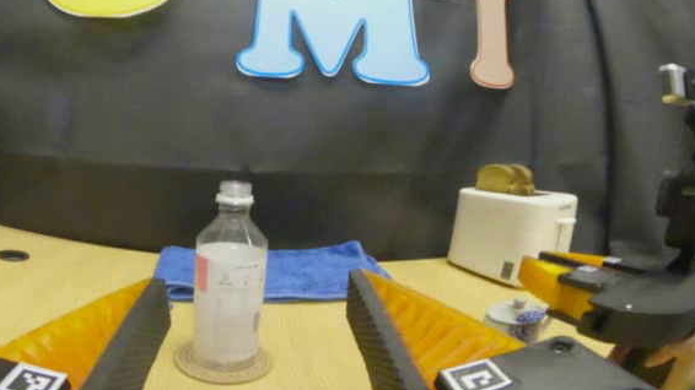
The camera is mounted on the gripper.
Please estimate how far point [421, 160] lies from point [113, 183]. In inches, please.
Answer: Approx. 23.1 inches.
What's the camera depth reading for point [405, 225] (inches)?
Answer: Approx. 31.3 inches.
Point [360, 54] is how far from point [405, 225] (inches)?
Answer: Approx. 15.4 inches.
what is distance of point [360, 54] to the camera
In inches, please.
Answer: Approx. 27.6 inches.
